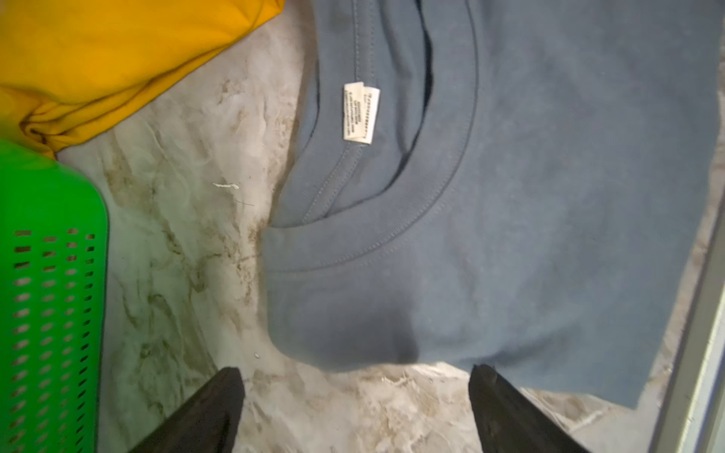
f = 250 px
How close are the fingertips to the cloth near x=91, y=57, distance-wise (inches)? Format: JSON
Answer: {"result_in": 8.6}
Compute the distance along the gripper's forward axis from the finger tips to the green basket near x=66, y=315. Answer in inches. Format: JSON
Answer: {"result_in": 1.9}
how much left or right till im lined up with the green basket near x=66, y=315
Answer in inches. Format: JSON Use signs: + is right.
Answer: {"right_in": -6.7}
